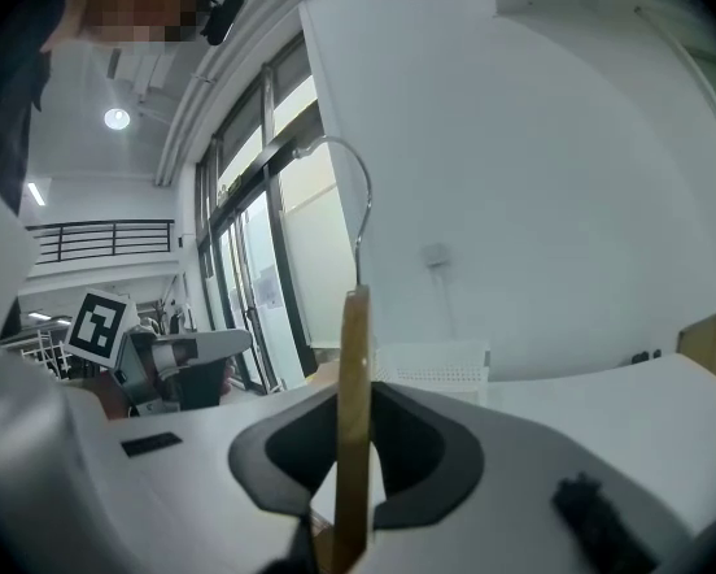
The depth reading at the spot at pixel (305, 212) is 1.59 m.
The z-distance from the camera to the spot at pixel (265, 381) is 2.22 m.
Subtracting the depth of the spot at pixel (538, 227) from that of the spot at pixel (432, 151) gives 0.16 m.
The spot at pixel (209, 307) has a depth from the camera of 3.15 m.
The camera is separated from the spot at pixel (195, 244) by 3.11 m.
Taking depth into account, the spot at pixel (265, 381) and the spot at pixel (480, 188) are 2.78 m apart.
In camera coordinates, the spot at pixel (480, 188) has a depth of 0.62 m.
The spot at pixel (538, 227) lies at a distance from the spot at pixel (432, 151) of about 0.51 m.
